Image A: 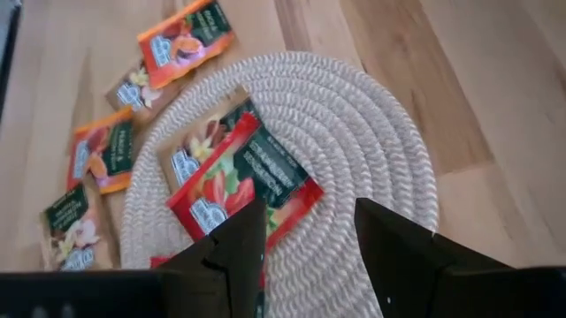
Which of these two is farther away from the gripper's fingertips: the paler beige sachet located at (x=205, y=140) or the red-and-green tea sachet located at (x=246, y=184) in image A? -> The paler beige sachet.
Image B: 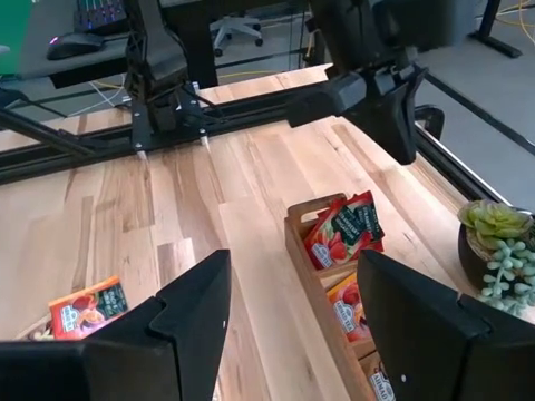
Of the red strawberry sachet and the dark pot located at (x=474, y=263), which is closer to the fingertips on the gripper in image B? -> The red strawberry sachet.
